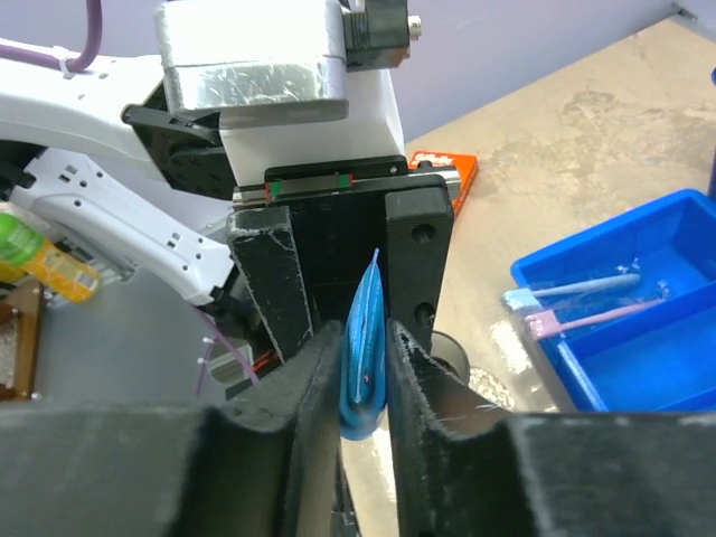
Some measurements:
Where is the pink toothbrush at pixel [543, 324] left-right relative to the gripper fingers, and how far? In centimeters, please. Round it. 15 cm right.
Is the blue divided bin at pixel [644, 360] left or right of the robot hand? Right.
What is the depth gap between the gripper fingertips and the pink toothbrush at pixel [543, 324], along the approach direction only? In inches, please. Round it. 5 in.
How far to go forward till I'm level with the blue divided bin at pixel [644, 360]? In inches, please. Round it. 5 in.
